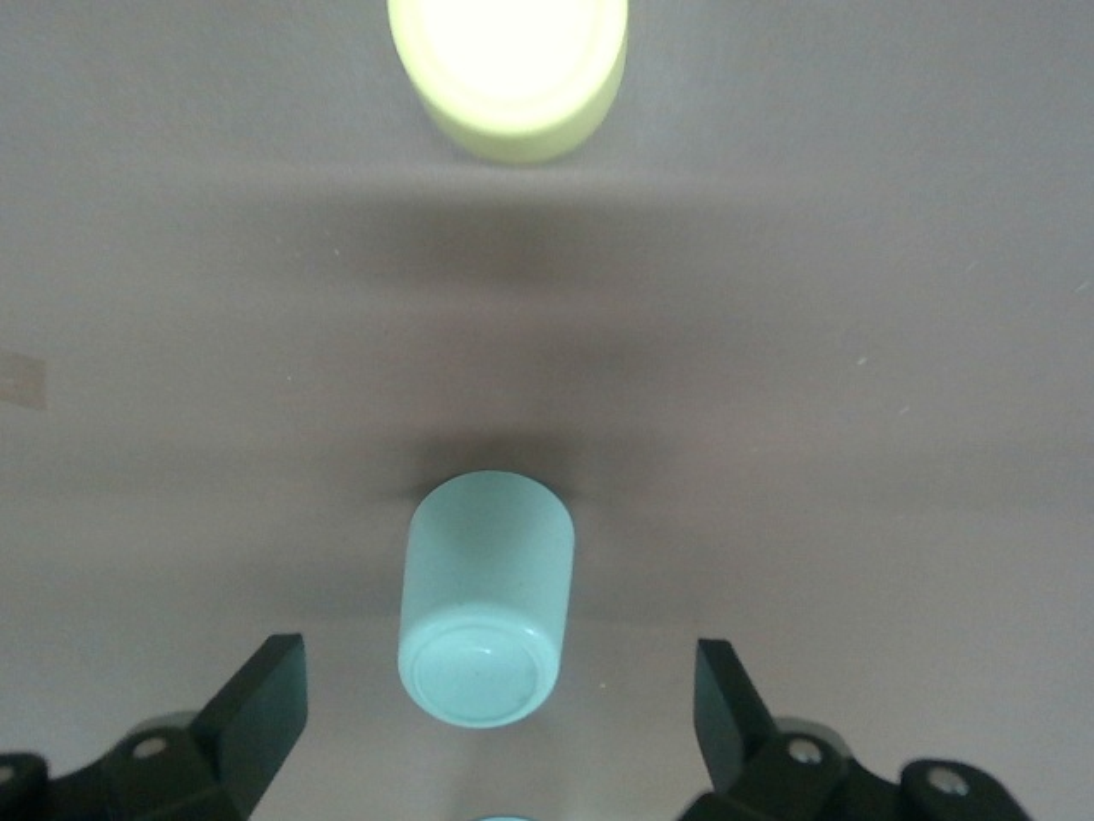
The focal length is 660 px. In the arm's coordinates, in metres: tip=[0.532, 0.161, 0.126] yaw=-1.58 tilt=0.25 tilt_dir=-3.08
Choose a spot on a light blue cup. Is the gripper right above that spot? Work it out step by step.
Light blue cup: pixel (491, 534)
Going straight down, the gripper lands at: (516, 443)
Offset right in the image ≈ -0.010 m
Offset up in the image ≈ -0.020 m
Image right, in the arm's axes = (cos(yaw), sin(yaw)) = (cos(-1.58), sin(-1.58)) = (-0.009, -1.000)
Image up, in the arm's axes = (-sin(yaw), cos(yaw)) = (1.000, -0.009)
Move = offset right * image right + offset up * image up = -0.010 * (-0.009, -1.000) + (-0.020) * (1.000, -0.009) = (-0.020, 0.010) m
Target = tip + move = (0.532, 0.161) + (-0.020, 0.010) = (0.512, 0.171) m
Distance to move = sqrt((-0.020)^2 + 0.010^2) = 0.022 m
Lined up (within 0.02 m)? 0.022 >= 0.02, so no
